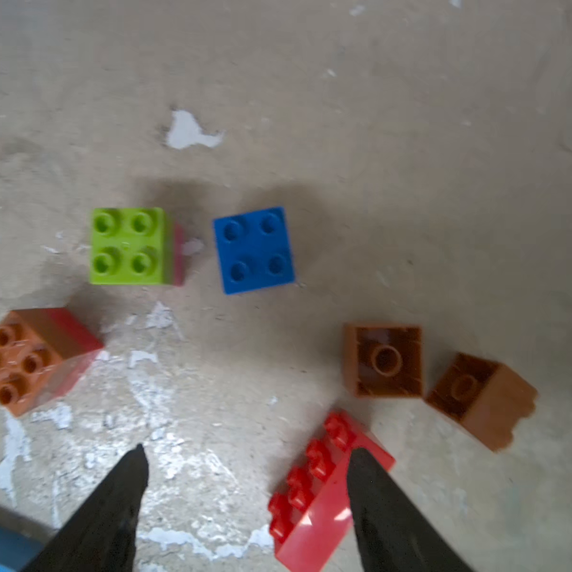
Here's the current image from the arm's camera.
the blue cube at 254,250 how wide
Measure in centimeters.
I'd say 3.1 centimeters.
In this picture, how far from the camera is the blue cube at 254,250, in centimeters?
Roughly 13.8 centimeters from the viewpoint.
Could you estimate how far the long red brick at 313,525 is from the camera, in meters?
Maybe 0.140 meters.
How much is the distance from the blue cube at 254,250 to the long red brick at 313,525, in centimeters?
I'd say 11.4 centimeters.
